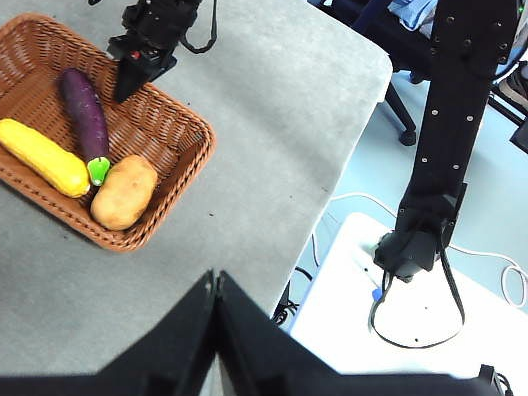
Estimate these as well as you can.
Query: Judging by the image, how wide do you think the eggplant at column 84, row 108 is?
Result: 3.8 cm
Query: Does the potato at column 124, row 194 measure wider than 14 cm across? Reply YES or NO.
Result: NO
